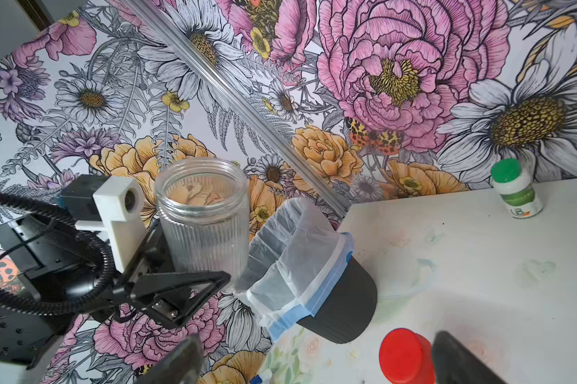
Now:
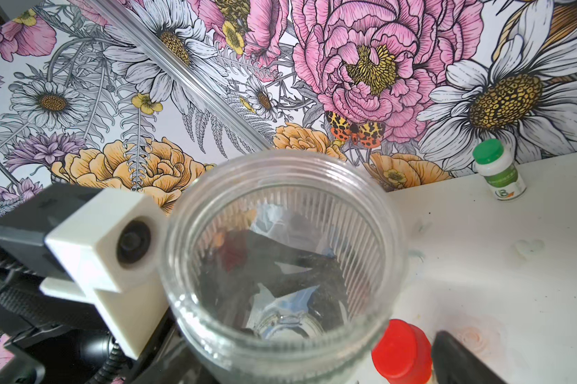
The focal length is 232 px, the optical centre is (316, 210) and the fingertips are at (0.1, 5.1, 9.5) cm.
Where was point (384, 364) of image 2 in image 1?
[391, 369]
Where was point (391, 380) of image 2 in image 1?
out of view
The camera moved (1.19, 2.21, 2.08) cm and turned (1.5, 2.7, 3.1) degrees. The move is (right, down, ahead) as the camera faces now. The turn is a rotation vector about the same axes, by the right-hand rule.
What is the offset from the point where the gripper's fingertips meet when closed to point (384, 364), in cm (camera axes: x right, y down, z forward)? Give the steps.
Match in image 1: (391, 369)
Lens distortion: small
With the camera's turn undone = (391, 369) rotated by (-1.5, -2.7, -3.1) degrees = (389, 372)
Disparity in y = 372 - 364 = 8 px, too small to triangulate
Estimated depth ~ 27.7 cm
Right of the camera ~ 8.1 cm
Down from the camera ~ 17.2 cm
From the fingertips = (right, down, depth) - fingertips = (8.1, 17.2, 27.7) - (0.1, 5.1, 9.5) = (8.0, 12.1, 18.2) cm
Would closing now pinch that exact spot? no
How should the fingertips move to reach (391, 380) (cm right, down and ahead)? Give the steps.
Match in image 1: out of view, so can't triangulate
Estimated depth ~ 26.5 cm
Right of the camera ~ 8.6 cm
Down from the camera ~ 18.1 cm
From the fingertips = (right, down, depth) - fingertips = (8.6, 18.1, 26.5) - (0.1, 5.1, 9.5) = (8.5, 13.0, 17.0) cm
Would closing now pinch that exact spot? no
